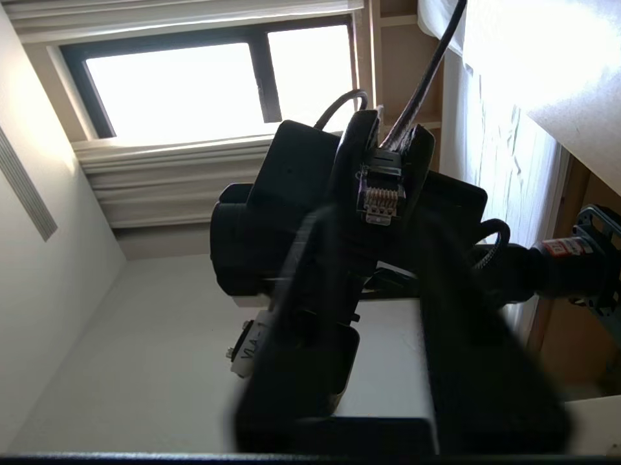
[request] Who's farther from the camera here, the surface at (131, 104) or the surface at (32, 31)?
[reply] surface at (131, 104)
[request] From the camera, how far is the surface at (43, 99)? In meters, please. Roughly is fine. Number only.
[reply] 2.3
[request] Not the pixel distance, the real one: how far is the surface at (32, 31) from the surface at (609, 311)? In meters, please. Roughly is fine. Number only.
[reply] 2.8
[request] How far does the camera sit from the surface at (539, 195)? In meters, please. Roughly is fine. Number only.
[reply] 1.3
[request] Let me know the depth of the surface at (63, 279). In meters, please. Roughly is fine. Number only.
[reply] 2.3
[request] Please report the distance between the lens and the surface at (609, 311). In meters, please. Roughly is fine. Number only.
[reply] 0.6
[request] What's the distance to the surface at (259, 75) from the camera position? In meters, please. Roughly is fine. Number only.
[reply] 2.5
